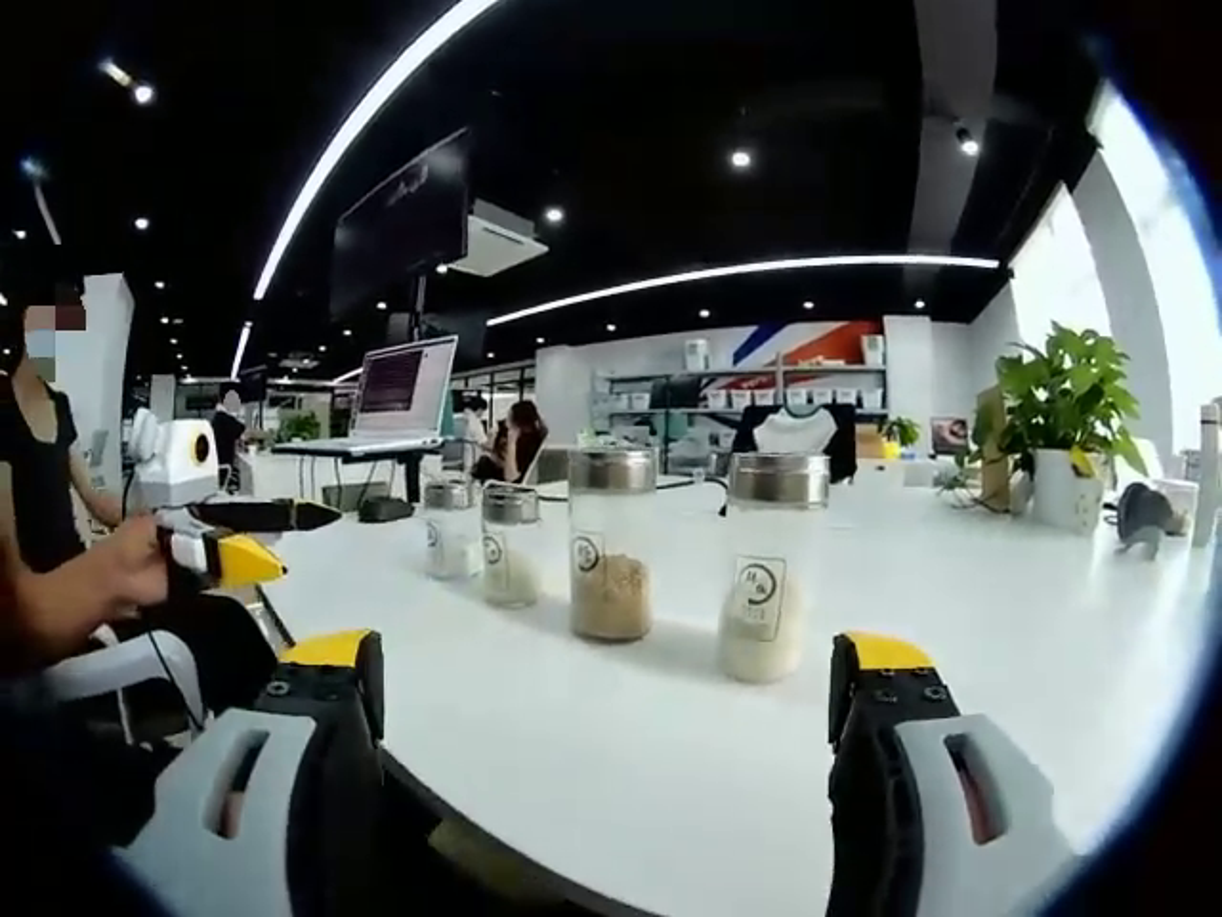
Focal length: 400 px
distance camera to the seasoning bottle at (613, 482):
23 cm.
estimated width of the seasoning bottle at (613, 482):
5 cm.
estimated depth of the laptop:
87 cm.
